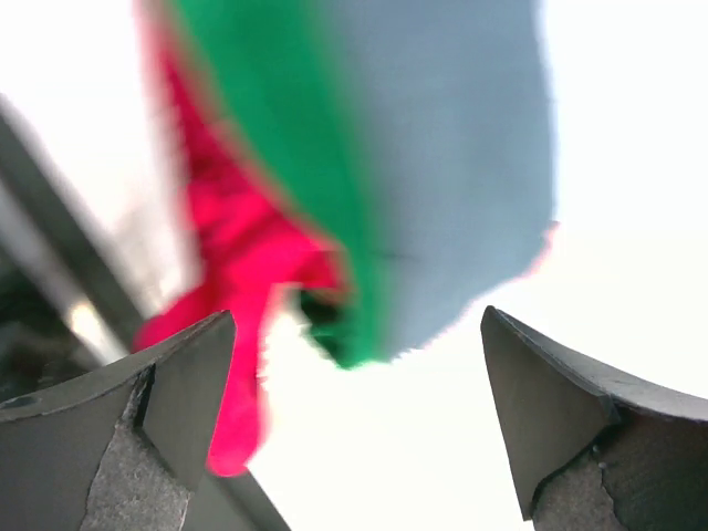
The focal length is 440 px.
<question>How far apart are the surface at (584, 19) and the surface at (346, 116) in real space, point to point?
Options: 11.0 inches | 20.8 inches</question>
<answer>11.0 inches</answer>
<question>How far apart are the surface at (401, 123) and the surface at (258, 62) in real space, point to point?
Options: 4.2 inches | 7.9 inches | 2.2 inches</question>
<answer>2.2 inches</answer>
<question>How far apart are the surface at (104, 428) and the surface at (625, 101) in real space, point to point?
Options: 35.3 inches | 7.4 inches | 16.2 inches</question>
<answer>16.2 inches</answer>
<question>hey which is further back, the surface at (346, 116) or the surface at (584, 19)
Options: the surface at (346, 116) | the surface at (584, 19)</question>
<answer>the surface at (584, 19)</answer>
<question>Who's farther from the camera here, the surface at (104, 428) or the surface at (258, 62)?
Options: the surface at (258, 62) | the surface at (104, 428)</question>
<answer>the surface at (258, 62)</answer>
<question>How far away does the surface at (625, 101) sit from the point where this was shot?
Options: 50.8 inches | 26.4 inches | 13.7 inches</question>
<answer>13.7 inches</answer>
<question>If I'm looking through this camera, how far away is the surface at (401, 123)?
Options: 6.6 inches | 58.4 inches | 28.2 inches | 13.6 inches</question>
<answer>6.6 inches</answer>
